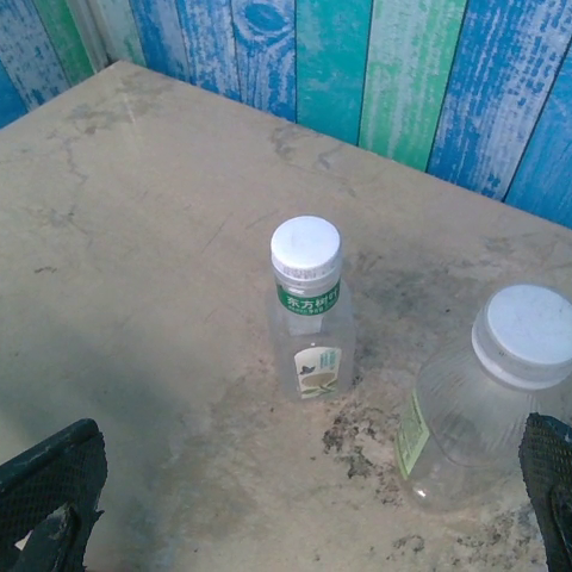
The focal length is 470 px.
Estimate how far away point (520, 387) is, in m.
0.18
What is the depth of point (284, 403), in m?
0.37
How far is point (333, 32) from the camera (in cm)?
51.1
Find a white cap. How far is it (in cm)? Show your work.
Position in the image: (529, 333)
Edges: (502, 381), (555, 292)
Span in pixels = √((555 - 502)² + (381 - 292)²) = 104 px
Real span ≈ 4.2 cm
Distance from the camera = focal length · real span / span in pixels = 470 · 4.2 / 104 = 19.0 cm
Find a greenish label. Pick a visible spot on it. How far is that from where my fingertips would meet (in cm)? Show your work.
Where the fingertips would meet: at (313, 442), depth ≈ 9.6 cm
Greenish label: at (304, 306), depth ≈ 28.0 cm
Forward = object depth - fingertip depth = 28.0 - 9.6 = 18.4 cm
Right of the fingertips ≈ -0.3 cm
Down from the fingertips ≈ -1.9 cm
Distance = √(forward² + right² + down²) = √(18.4² + (-0.3)² + (-1.9)²) = 18.5 cm
